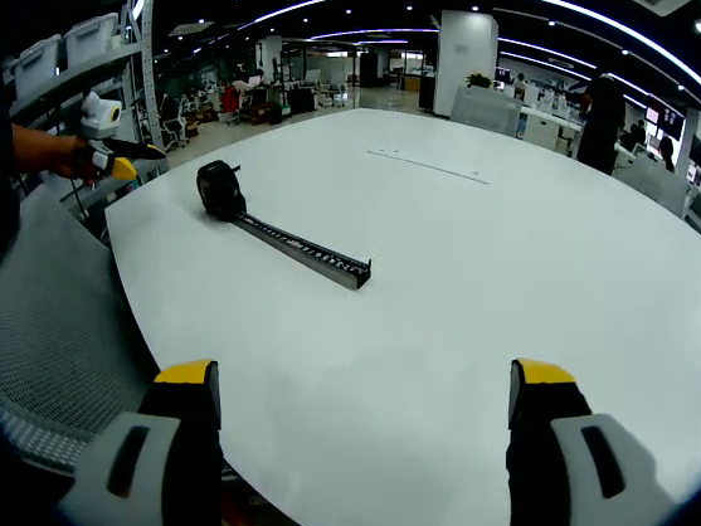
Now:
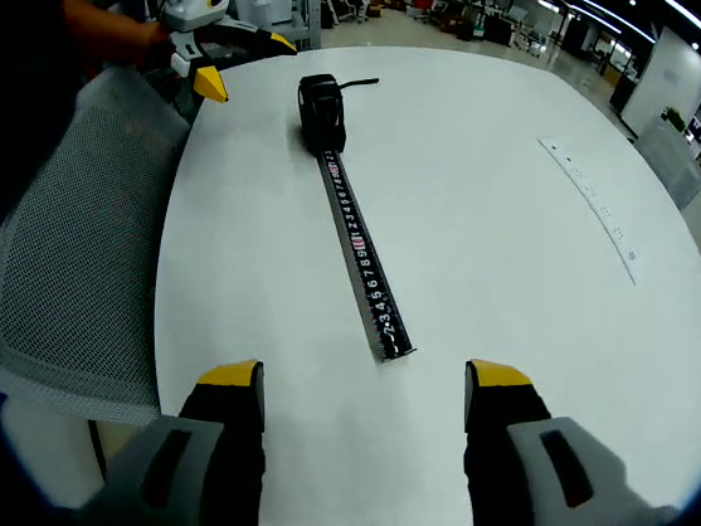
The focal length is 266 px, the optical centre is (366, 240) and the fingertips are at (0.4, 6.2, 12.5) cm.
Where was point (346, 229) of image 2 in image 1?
[287, 245]
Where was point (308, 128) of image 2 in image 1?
[218, 203]
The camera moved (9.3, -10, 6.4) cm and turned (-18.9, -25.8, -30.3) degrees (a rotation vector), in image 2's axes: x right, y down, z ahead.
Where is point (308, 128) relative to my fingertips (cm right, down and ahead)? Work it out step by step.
In image 1: (218, 203)
Lens distortion: too large to triangulate
Depth ≈ 28.1 cm
Right of the camera ≈ -6.5 cm
Down from the camera ≈ -12.7 cm
Offset = (right, down, depth) − fingertips = (-6.5, -12.7, 28.1) − (0.4, 6.2, 12.5) = (-6.9, -18.9, 15.6) cm
Between the fingers? no
